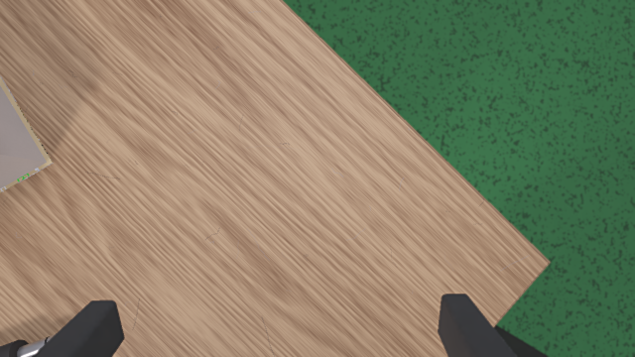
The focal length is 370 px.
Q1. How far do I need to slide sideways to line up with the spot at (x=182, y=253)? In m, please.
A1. Should be 0.06 m to the left.

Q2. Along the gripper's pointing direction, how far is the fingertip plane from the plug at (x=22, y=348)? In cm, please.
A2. 6 cm ahead.

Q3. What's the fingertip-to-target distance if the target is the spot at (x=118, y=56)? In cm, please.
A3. Around 16 cm to the spot at (x=118, y=56).

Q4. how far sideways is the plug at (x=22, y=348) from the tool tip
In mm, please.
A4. Should be 118 mm to the left.

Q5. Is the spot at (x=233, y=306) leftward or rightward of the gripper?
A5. For the spot at (x=233, y=306), it's left.

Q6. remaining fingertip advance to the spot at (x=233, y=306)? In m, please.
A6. Roughly 0.08 m ahead of the tips.

